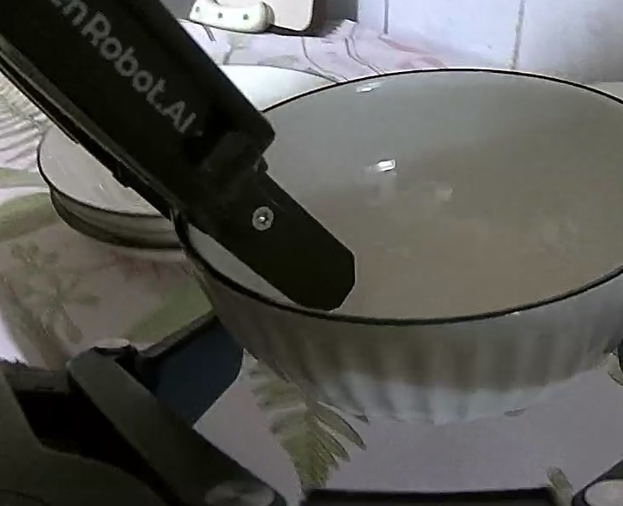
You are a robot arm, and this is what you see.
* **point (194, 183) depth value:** 4.0 in.
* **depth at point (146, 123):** 3.7 in.
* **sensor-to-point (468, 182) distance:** 6.7 in.
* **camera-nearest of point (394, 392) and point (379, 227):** Point (394, 392).
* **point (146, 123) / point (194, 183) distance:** 0.5 in.
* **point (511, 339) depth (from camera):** 3.5 in.
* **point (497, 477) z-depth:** 9.2 in.
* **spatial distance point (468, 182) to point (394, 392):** 3.4 in.
